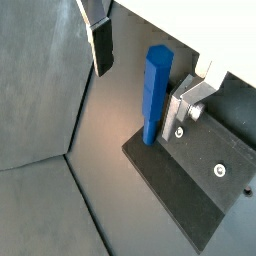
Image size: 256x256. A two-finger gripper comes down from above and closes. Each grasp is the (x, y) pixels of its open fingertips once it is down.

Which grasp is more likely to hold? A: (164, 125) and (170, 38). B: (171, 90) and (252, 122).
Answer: A

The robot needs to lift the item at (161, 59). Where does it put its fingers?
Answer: [[138, 72], [190, 115]]

